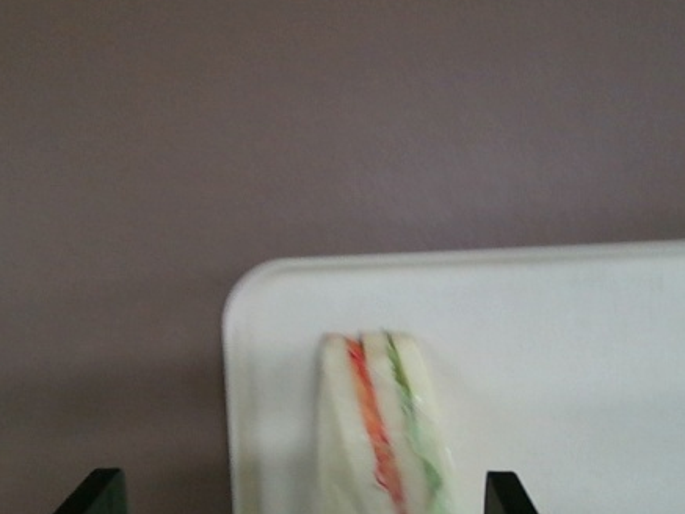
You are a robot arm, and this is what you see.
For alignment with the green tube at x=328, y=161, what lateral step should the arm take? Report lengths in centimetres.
not in frame
Locate the cream tray and estimate the distance from the camera (centimetres).
x=632, y=372, 32.7 cm
Can you see the sandwich?
yes
